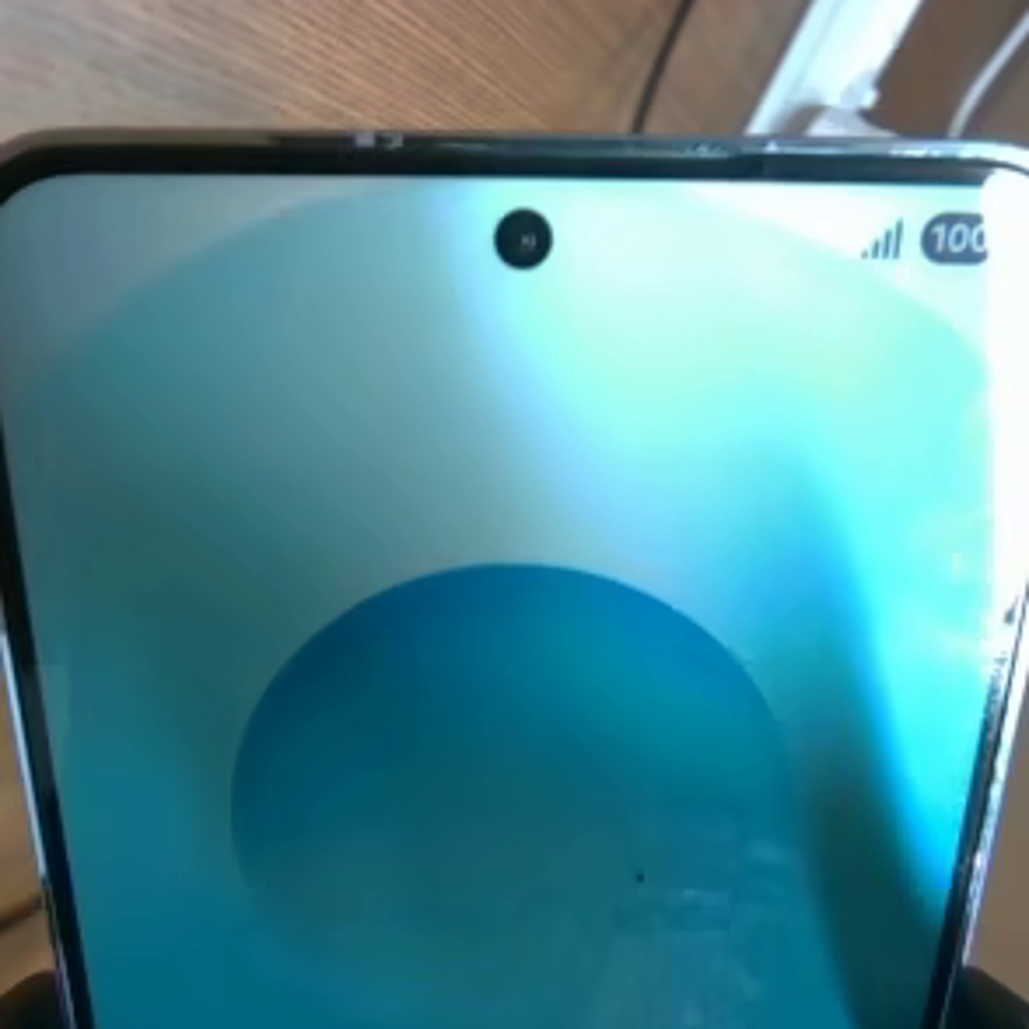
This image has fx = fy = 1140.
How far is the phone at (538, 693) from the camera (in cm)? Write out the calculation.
Real size ≈ 6.9 cm
Endpoints: (15, 693), (1020, 693)
Size in pixels = 1020 - 15 = 1005 px
Distance = focal length · real size / size in pixels = 1140 · 6.9 / 1005 = 7.8 cm
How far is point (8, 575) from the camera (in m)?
0.07
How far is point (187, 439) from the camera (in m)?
0.07
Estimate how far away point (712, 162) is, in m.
0.07
